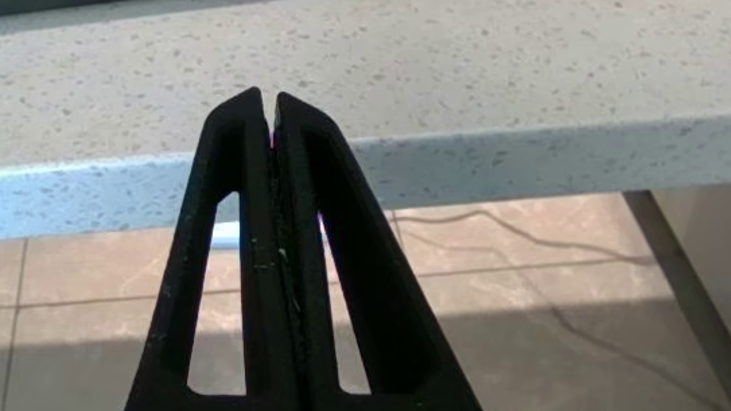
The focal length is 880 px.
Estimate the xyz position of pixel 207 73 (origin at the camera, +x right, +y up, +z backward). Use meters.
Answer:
(-0.066, 0.056, -0.365)

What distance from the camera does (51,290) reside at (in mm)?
1363

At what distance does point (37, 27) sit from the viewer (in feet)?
1.245

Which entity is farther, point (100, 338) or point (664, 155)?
point (100, 338)

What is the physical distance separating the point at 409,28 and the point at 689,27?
118 mm

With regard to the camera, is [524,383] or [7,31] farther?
[524,383]

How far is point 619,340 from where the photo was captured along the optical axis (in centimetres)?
135.8

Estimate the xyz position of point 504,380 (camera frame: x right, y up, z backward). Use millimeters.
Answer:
(185, -240, -1300)

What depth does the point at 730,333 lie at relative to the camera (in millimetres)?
1354

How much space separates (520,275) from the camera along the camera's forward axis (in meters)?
1.414

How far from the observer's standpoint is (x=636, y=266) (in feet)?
4.724

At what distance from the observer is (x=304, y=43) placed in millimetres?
389

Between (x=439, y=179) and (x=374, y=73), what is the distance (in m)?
0.054

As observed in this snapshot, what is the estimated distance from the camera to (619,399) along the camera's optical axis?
1297 mm

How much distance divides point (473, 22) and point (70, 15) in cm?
18.2

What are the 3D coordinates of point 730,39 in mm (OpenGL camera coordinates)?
(150, 70, -404)

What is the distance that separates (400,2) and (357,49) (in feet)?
0.139

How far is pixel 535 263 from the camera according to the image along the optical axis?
1.431 meters

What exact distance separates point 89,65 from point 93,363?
1009 millimetres

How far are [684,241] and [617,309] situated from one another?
0.155m

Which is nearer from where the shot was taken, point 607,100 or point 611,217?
point 607,100
